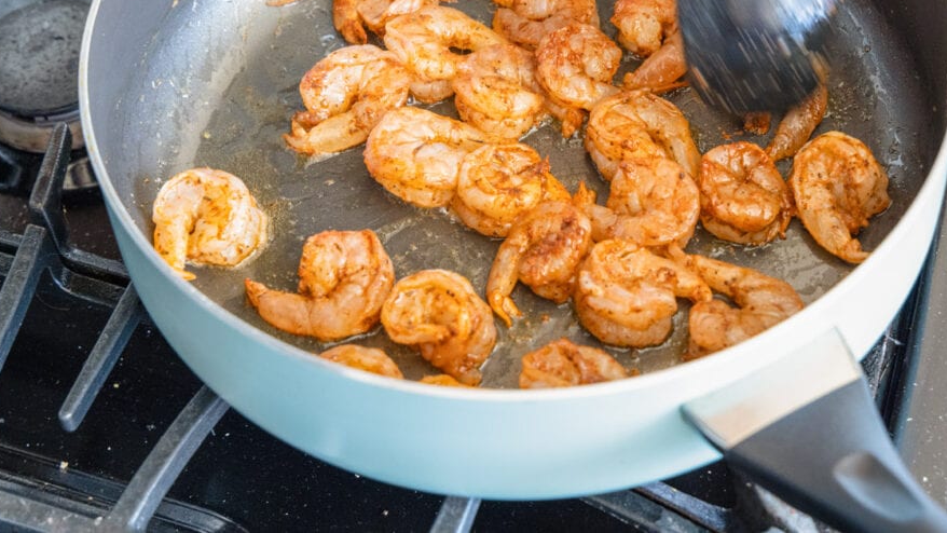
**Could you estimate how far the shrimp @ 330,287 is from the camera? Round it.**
about 59 centimeters

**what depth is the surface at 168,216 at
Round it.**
about 61 centimeters

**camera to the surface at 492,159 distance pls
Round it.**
about 63 centimeters

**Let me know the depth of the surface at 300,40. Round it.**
about 70 centimeters

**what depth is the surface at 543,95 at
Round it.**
about 67 centimeters

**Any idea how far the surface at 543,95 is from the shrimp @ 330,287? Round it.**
about 13 centimeters

